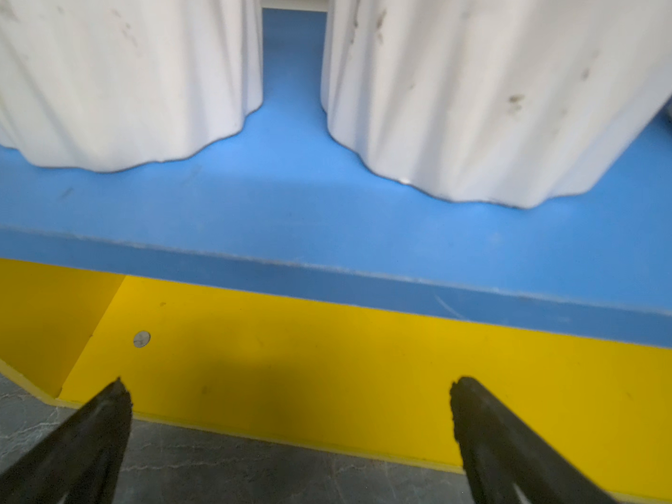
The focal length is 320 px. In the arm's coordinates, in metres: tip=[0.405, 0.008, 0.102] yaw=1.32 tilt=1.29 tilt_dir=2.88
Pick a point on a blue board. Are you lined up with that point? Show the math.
Blue board: pixel (272, 220)
Spot straight below the gripper: (283, 474)
Offset right in the image ≈ -0.006 m
Offset up in the image ≈ 0.022 m
Image right, in the arm's axes = (cos(yaw), sin(yaw)) = (cos(1.32), sin(1.32)) = (0.248, 0.969)
Image up, in the arm's axes = (-sin(yaw), cos(yaw)) = (-0.969, 0.248)
Move = offset right × image right + offset up × image up = -0.006 × (0.248, 0.969) + 0.022 × (-0.969, 0.248) = (-0.023, 0.000) m
Goal = tip + move = (0.405, 0.008) + (-0.023, 0.000) = (0.382, 0.008) m
Length of the move = √((-0.023)² + 0.000²) = 0.023 m
Lined up (within 0.02 m)? 0.023 ≥ 0.02, so no
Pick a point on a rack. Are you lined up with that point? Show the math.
Rack: pixel (322, 364)
Spot straight below the gripper: (283, 474)
Offset right in the image ≈ 0.022 m
Offset up in the image ≈ 0.047 m
Image right, in the arm's axes = (cos(yaw), sin(yaw)) = (cos(1.32), sin(1.32)) = (0.248, 0.969)
Image up, in the arm's axes = (-sin(yaw), cos(yaw)) = (-0.969, 0.248)
Move = offset right × image right + offset up × image up = 0.022 × (0.248, 0.969) + 0.047 × (-0.969, 0.248) = (-0.040, 0.033) m
Goal = tip + move = (0.405, 0.008) + (-0.040, 0.033) = (0.365, 0.041) m
Length of the move = √((-0.040)² + 0.033²) = 0.052 m
Lined up (within 0.02 m)? 0.052 ≥ 0.02, so no
